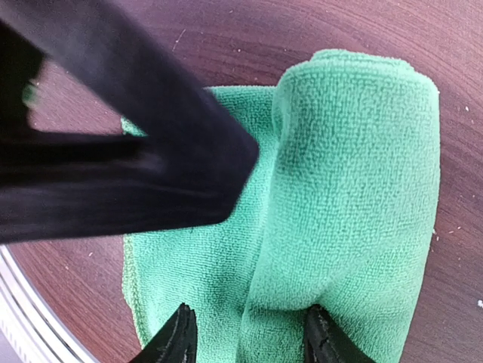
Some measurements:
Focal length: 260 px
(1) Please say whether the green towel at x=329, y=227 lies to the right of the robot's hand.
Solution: Yes.
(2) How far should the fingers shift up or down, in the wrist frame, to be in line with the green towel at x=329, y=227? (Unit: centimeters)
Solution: 4.9 cm up.
